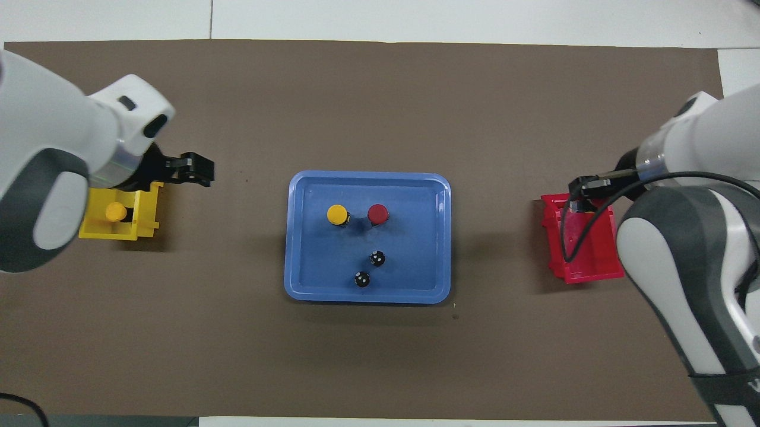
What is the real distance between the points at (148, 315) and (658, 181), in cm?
90.4
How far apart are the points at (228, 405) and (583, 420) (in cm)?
70.9
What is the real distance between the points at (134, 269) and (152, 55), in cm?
46.8
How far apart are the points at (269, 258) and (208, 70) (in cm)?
43.1
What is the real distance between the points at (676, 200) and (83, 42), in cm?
114.1
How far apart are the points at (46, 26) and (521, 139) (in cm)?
109.0
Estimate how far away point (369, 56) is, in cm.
89.3
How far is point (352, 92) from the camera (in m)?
0.89
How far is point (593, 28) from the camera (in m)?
0.91
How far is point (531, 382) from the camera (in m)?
0.82
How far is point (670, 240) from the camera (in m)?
0.32
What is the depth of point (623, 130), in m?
0.88
